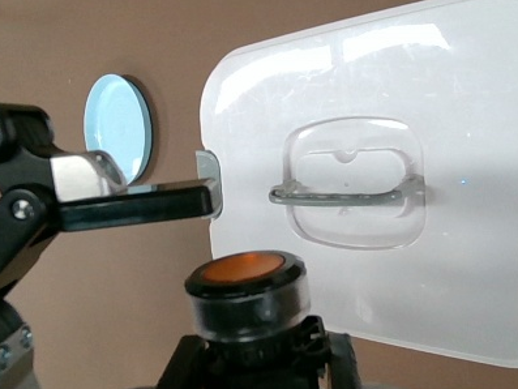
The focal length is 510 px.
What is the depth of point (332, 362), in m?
0.138
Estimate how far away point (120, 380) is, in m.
0.935
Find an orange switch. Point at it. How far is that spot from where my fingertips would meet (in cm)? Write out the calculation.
Where the fingertips would meet: pixel (264, 360), depth ≈ 16.4 cm
Orange switch: pixel (251, 313), depth ≈ 13.1 cm
Forward = object depth - fingertip depth = 13.1 - 16.4 = -3.3 cm
Right of the fingertips ≈ -0.1 cm
Down from the fingertips ≈ -2.4 cm
Total distance = sqrt(forward^2 + right^2 + down^2) = sqrt((-3.3)^2 + (-0.1)^2 + (-2.4)^2) = 4.1 cm
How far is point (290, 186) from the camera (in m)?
0.406
